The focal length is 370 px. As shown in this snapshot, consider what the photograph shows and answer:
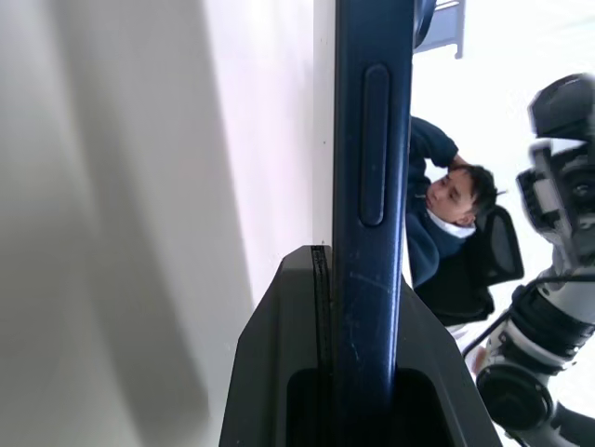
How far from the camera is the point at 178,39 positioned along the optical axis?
0.409ft

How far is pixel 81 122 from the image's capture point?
0.089 meters

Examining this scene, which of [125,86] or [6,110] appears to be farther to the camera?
[125,86]

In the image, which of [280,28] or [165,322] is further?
[280,28]

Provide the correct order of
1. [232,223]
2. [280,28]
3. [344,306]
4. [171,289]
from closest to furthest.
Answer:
[344,306], [171,289], [232,223], [280,28]

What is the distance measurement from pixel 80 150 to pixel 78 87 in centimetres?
1.6

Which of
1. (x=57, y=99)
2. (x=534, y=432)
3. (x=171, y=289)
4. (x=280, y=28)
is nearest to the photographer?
(x=57, y=99)

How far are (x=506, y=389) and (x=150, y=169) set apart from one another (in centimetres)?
34.4

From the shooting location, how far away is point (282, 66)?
0.207m

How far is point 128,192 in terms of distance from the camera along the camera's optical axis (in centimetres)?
10.0

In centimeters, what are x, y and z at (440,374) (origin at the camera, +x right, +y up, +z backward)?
(2.4, -2.5, -6.2)

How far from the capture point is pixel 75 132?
8.7cm

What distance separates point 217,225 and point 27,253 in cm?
6.6

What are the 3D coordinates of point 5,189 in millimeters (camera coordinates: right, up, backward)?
(-57, 8, -71)

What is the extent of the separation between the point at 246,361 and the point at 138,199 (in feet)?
0.202

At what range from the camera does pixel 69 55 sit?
87 millimetres

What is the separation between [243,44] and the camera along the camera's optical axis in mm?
166

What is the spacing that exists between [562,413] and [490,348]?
75 mm

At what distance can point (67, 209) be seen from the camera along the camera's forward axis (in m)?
0.083

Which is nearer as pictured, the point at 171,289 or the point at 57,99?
the point at 57,99

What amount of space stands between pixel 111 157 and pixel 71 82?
0.020 m

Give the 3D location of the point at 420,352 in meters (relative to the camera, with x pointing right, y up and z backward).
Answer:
(0.022, -0.022, -0.065)

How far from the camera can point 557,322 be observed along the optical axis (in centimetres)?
29.5
